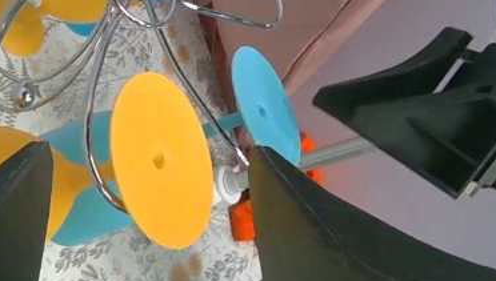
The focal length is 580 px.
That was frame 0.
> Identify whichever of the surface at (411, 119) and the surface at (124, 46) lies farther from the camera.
the surface at (124, 46)
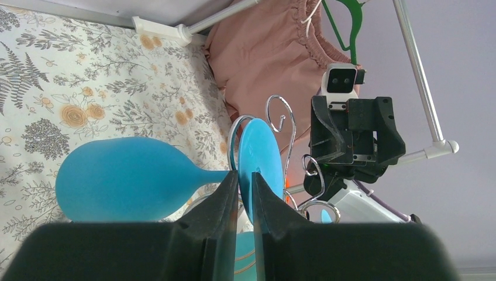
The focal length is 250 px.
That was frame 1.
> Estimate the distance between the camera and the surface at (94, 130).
439 millimeters
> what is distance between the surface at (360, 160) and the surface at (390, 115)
78 millimeters
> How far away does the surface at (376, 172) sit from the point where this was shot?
434 millimeters
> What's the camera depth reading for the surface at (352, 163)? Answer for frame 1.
380 millimeters
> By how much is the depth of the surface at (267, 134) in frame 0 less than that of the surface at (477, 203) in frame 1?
420 millimeters
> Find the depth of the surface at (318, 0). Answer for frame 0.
699 millimeters
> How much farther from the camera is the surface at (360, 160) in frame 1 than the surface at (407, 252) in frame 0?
286 millimeters
